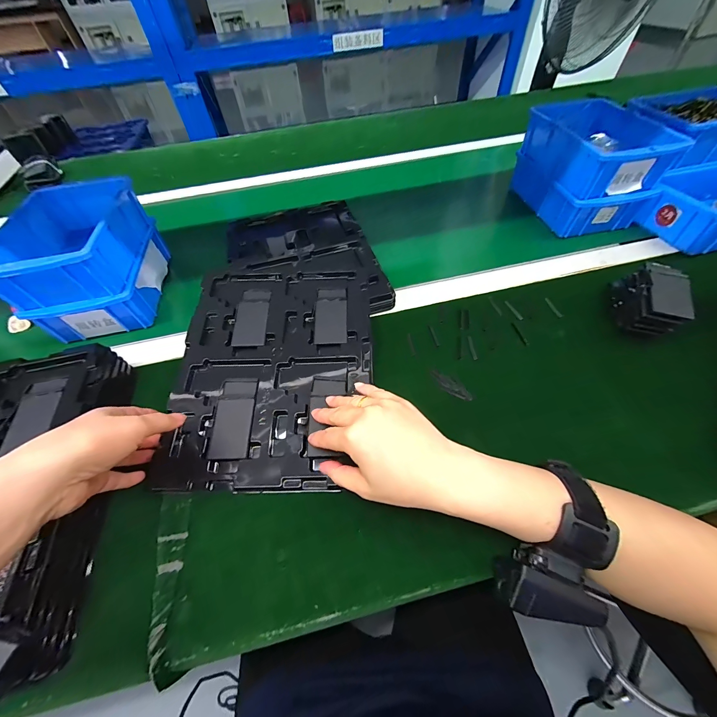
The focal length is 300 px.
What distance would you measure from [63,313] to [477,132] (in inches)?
41.74

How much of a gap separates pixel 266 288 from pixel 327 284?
0.256 feet

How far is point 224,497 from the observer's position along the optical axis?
11.25 inches

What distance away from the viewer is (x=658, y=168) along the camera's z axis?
42.6 centimetres

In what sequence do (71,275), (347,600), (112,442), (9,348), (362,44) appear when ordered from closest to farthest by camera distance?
(112,442) → (347,600) → (71,275) → (9,348) → (362,44)

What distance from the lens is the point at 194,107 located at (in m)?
1.756

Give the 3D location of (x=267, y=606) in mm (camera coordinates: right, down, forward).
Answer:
(-71, 195, 239)

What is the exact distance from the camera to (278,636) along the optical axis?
22.8 cm

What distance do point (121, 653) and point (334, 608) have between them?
0.169 metres

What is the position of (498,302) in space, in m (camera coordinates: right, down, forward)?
(0.189, -0.075, 0.410)

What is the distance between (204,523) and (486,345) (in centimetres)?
35.1

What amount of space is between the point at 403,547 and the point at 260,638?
0.125 m

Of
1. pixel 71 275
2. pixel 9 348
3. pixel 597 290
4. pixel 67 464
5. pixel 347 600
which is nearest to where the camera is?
pixel 67 464

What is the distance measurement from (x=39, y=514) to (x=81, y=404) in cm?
14.4

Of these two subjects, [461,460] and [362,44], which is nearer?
[461,460]

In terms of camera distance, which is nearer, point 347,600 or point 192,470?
point 347,600

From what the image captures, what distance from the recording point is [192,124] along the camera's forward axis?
1798 mm

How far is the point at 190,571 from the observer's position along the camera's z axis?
0.254m

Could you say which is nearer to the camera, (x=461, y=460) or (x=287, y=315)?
(x=461, y=460)

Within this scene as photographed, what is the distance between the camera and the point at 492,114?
883 millimetres

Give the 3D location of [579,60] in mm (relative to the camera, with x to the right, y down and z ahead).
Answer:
(752, -1014, 1034)

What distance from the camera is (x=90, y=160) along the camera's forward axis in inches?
29.85

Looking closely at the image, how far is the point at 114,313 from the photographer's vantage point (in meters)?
0.392
